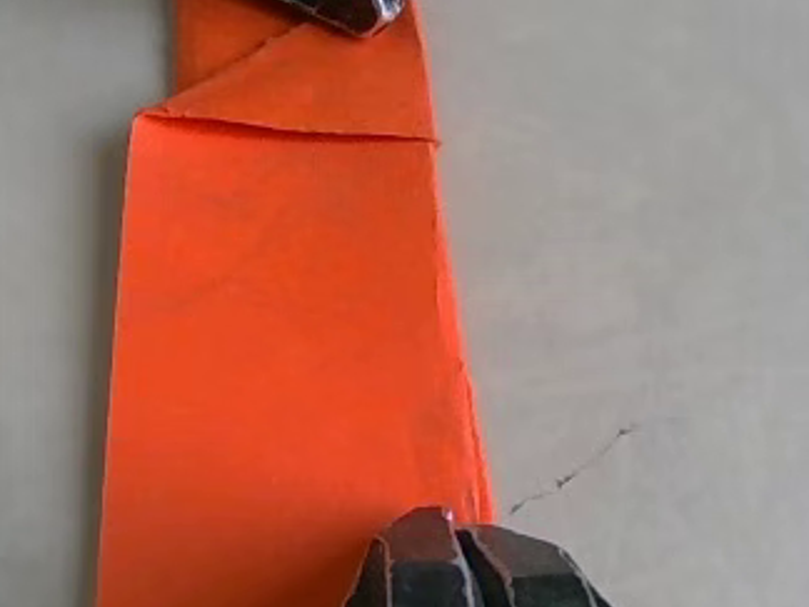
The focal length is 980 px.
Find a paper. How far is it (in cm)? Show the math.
Location: (288, 393)
Edges: (114, 329), (463, 353)
Apparent size = sqrt((463 - 114)^2 + (353 - 329)^2) = 350 px
Real size ≈ 4.3 cm
Distance from the camera = focal length * real size / apparent size = 980 * 4.3 / 350 = 12.0 cm
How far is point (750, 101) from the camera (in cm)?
15.1
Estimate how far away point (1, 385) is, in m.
0.11
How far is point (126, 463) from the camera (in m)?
0.11
